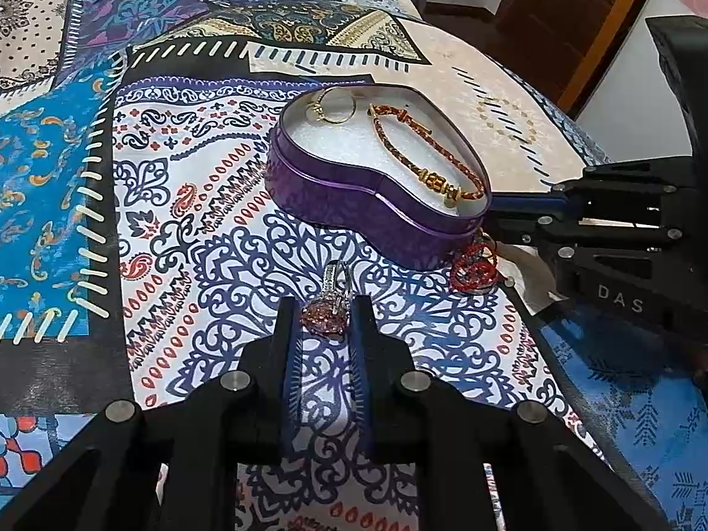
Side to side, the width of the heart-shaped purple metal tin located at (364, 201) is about 10 centimetres.
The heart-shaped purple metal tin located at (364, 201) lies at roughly 15 centimetres from the camera.
